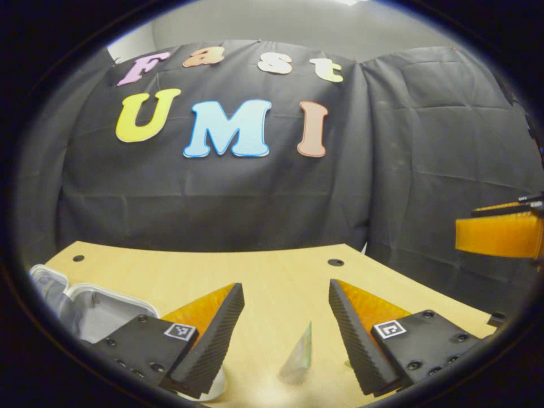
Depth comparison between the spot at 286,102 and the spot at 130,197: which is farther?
the spot at 286,102
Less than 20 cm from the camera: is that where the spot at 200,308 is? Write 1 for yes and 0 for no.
1
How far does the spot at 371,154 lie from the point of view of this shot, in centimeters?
~92.5 cm
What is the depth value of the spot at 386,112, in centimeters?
~90.8 cm
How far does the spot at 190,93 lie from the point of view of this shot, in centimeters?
~77.2 cm
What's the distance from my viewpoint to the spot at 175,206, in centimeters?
~80.0 cm
